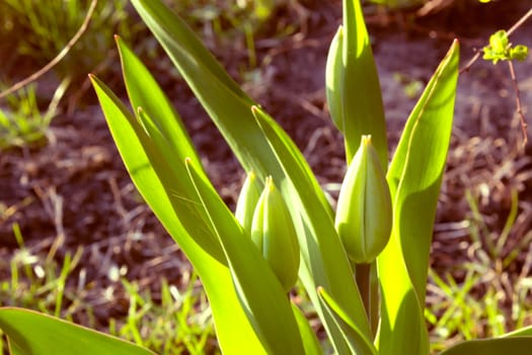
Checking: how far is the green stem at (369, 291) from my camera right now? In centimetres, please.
49.7 cm
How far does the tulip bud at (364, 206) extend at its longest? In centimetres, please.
4.7 cm
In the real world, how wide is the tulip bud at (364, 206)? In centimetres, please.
2.0 cm
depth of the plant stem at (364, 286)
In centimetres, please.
49.2 cm
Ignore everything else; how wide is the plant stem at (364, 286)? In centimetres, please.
0.5 cm
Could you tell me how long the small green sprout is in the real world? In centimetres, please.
1.7 cm
